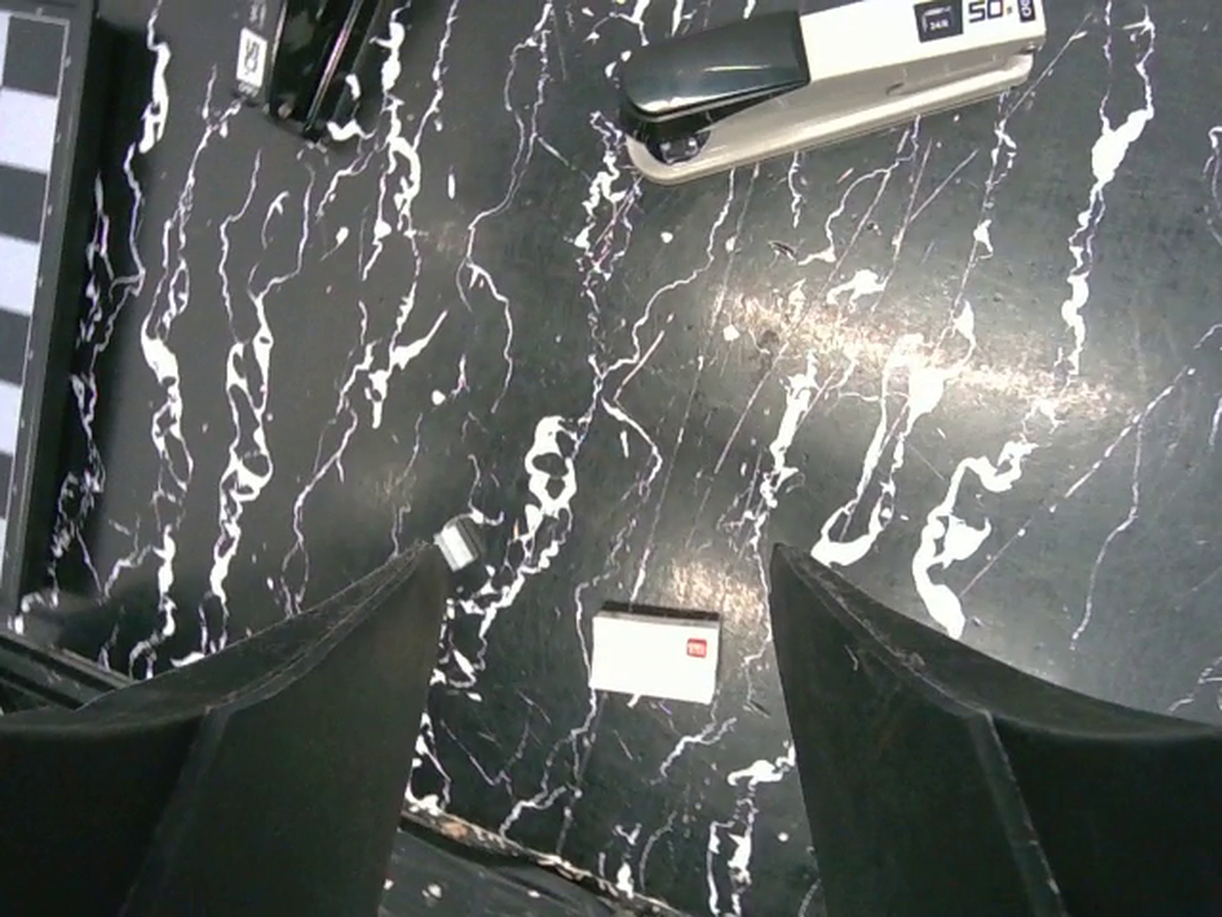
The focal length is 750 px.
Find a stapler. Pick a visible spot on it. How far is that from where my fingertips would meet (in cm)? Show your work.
Where the fingertips would meet: at (604, 565), depth: about 14.9 cm
Stapler: at (308, 58), depth: about 33.1 cm
Ahead = object depth - fingertip depth = 33.1 - 14.9 = 18.2 cm
Right of the fingertips: about -13.4 cm
Down from the fingertips: about -20.2 cm
Straight-line distance = sqrt(ahead^2 + right^2 + down^2) = sqrt(18.2^2 + (-13.4)^2 + (-20.2)^2) = 30.3 cm
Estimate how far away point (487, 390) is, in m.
0.341
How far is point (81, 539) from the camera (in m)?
0.405
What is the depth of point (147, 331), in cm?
38.3
